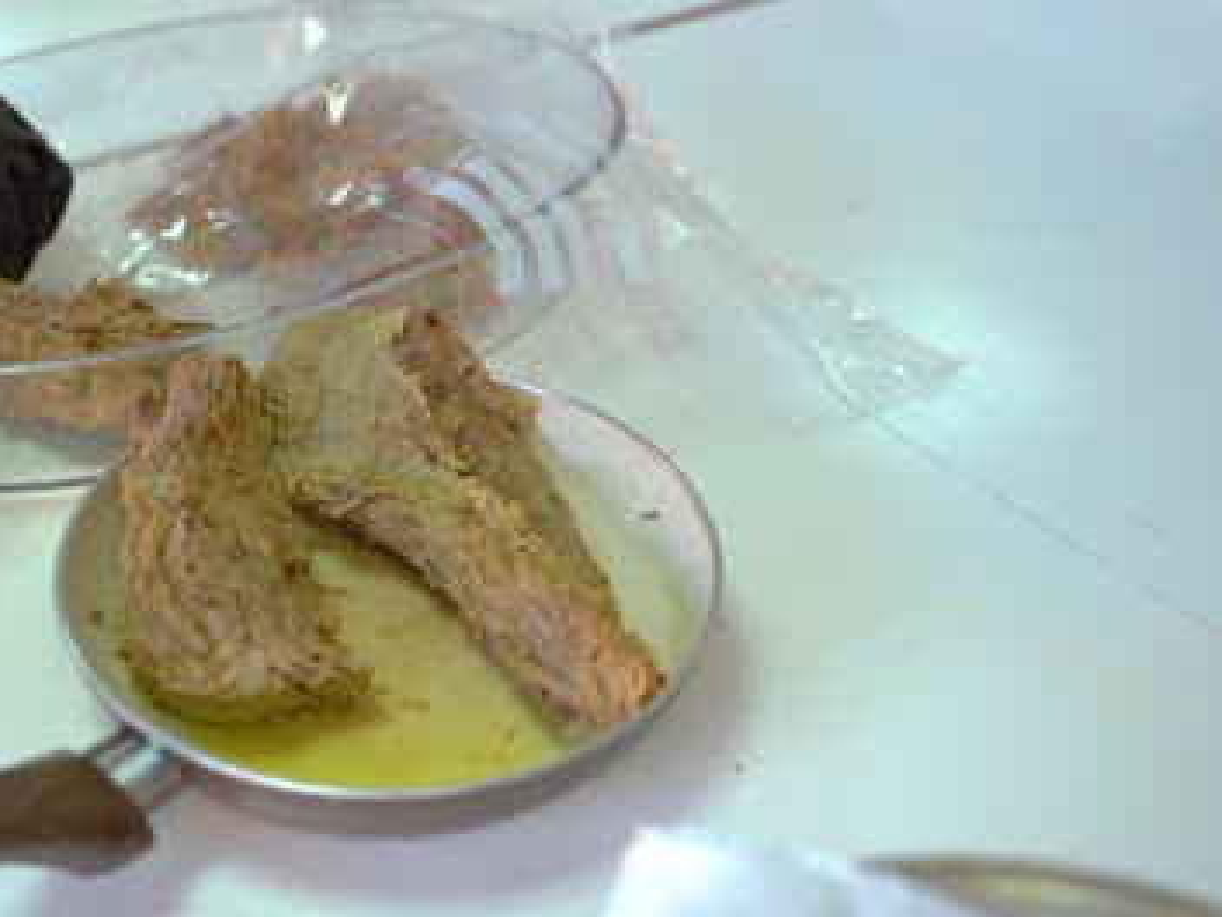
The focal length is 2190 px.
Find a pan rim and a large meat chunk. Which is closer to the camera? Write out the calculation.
Pan rim: at (414, 793), depth ≈ 68.4 cm
Large meat chunk: at (456, 498), depth ≈ 77.6 cm
Comparison: 68.4 < 77.6
Closer: pan rim
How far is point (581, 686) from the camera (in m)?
0.720
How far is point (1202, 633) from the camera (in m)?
0.782
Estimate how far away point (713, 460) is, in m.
0.885
